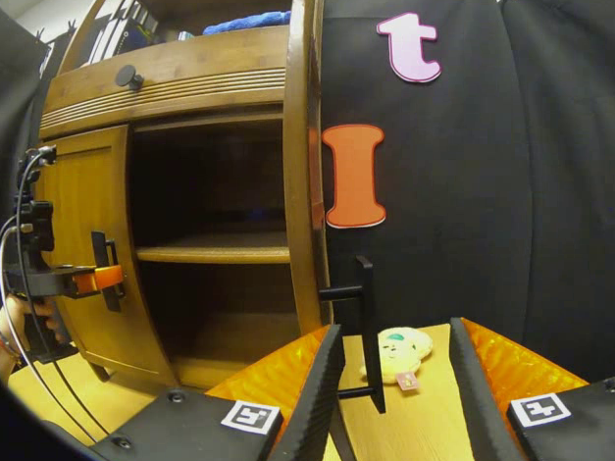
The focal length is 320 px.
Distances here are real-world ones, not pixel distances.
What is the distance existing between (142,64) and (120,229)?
32.2cm

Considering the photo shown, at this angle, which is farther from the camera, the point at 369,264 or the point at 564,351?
the point at 564,351

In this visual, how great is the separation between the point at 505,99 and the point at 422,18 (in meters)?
0.451

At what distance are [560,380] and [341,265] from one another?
0.902m

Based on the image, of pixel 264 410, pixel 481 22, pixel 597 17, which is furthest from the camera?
pixel 481 22

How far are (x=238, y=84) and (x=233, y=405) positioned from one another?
460 millimetres

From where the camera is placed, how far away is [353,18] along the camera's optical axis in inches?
32.59

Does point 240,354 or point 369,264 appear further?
point 240,354

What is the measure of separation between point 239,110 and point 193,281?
653mm

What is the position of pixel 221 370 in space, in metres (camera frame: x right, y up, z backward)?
(-0.204, -0.341, -0.606)

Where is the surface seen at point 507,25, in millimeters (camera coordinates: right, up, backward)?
(717, 886, -769)

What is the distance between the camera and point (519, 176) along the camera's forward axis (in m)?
0.822

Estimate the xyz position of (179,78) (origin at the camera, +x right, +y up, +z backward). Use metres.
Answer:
(-0.226, 0.261, -0.429)

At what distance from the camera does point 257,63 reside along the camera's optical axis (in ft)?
1.368

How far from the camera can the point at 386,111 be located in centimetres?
87.0

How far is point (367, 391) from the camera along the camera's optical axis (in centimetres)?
21.2

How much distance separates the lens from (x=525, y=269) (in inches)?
33.63

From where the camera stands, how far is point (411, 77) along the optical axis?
2.745 feet

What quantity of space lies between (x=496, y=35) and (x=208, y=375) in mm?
1446

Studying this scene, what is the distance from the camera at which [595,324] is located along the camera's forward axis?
581 mm

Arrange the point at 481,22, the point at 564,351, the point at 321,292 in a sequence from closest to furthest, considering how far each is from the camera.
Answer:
the point at 321,292 → the point at 564,351 → the point at 481,22

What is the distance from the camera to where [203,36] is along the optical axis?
0.425m

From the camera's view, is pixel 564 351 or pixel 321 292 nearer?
pixel 321 292
